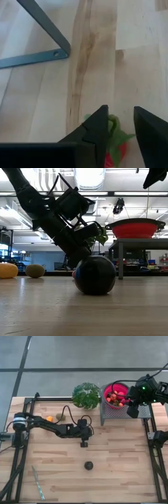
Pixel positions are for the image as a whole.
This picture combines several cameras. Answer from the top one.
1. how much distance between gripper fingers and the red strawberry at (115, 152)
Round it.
About 3 centimeters
